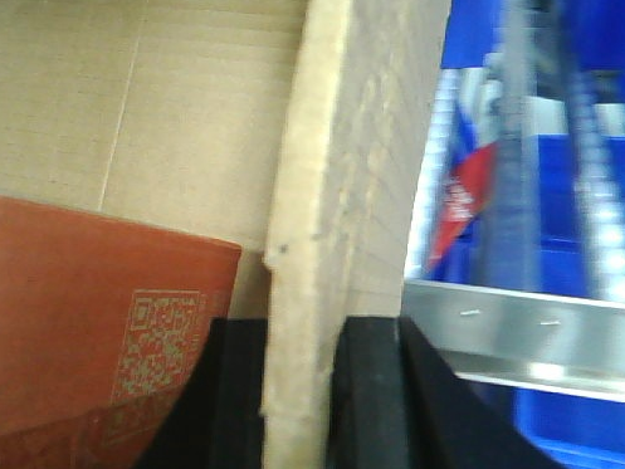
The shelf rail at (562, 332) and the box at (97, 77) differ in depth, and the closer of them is the box.
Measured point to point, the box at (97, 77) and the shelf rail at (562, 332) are 35 cm apart.
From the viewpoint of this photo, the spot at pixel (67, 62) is 32 cm away.
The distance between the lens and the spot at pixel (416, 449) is 8 cm.
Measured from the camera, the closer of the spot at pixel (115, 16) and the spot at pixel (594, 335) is the spot at pixel (115, 16).
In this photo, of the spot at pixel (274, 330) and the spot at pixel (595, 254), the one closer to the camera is the spot at pixel (274, 330).
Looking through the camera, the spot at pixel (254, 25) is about 30 cm away.
